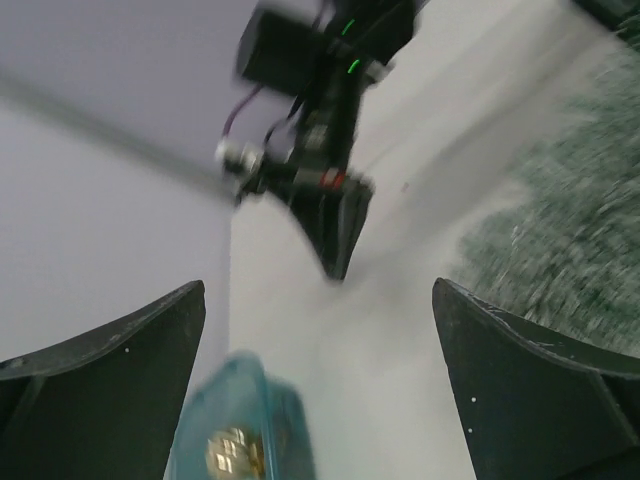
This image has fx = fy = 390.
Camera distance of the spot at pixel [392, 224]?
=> The image puts the spot at pixel [392, 224] at a depth of 20.2 inches.
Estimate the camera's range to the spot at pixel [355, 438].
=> The distance from the camera to the spot at pixel [355, 438] is 17.5 inches.
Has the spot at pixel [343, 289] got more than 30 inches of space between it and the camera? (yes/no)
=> No
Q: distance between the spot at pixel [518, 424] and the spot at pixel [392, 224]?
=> The spot at pixel [392, 224] lies at a distance from the spot at pixel [518, 424] of about 17.1 inches.
